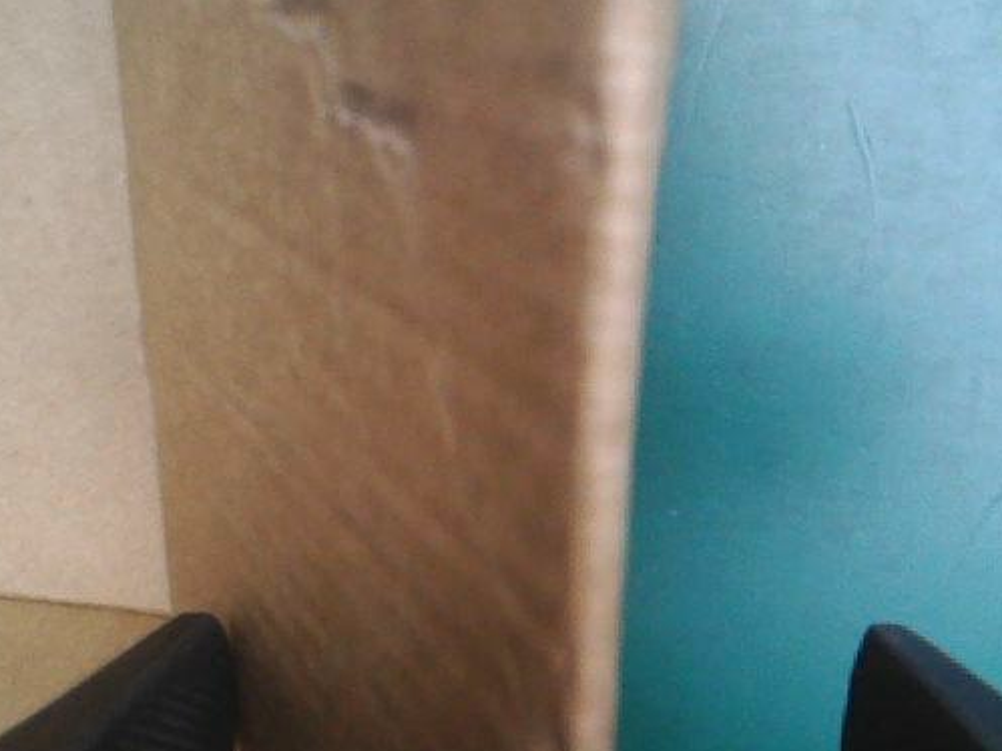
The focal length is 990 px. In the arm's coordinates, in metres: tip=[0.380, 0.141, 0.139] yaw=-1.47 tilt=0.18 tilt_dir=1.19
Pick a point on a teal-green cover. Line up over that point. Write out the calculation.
Teal-green cover: at (908, 400)
Going straight down, the gripper lands at: (585, 527)
Gap right in the image ≈ 0.051 m
Gap up in the image ≈ 0.026 m
Image right, in the arm's axes = (cos(yaw), sin(yaw)) = (cos(-1.47), sin(-1.47)) = (0.101, -0.995)
Image up, in the arm's axes = (-sin(yaw), cos(yaw)) = (0.995, 0.101)
Move = gap right * image right + gap up * image up = 0.051 * (0.101, -0.995) + 0.026 * (0.995, 0.101) = (0.031, -0.048) m
Goal = tip + move = (0.380, 0.141) + (0.031, -0.048) = (0.411, 0.093) m
Length of the move = sqrt(0.031^2 + (-0.048)^2) = 0.057 m
Lined up before moving (within 0.02 m)? 0.057 >= 0.02, so no
